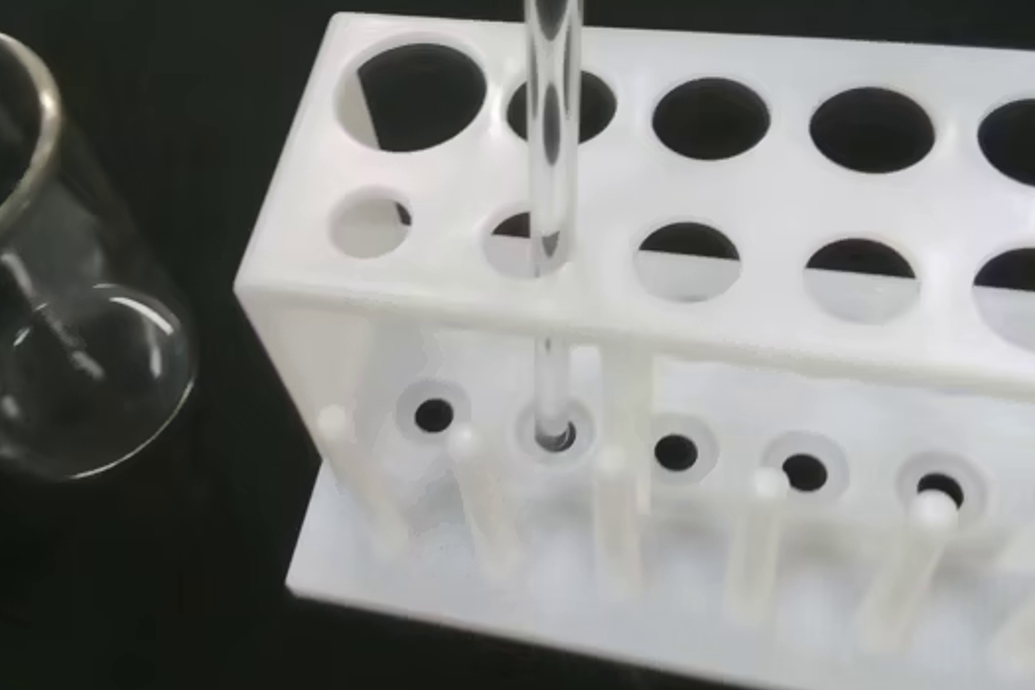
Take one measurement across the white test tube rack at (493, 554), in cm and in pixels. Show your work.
Actual span ~ 13.1 cm
Edges: (629, 661), (663, 33)
Span in pixels = sqrt((663 - 629)**2 + (661 - 33)**2) = 629 px
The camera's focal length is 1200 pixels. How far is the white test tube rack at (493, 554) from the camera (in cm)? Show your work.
Distance from the camera = focal length * actual span / span in pixels = 1200 * 13.1 / 629 = 25.0 cm
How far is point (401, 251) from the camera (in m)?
0.221
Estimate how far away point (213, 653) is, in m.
0.276
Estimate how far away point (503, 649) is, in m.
0.267
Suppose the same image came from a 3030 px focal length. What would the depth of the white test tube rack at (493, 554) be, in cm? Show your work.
Distance from the camera = focal length * actual span / span in pixels = 3030 * 13.1 / 629 = 63.1 cm
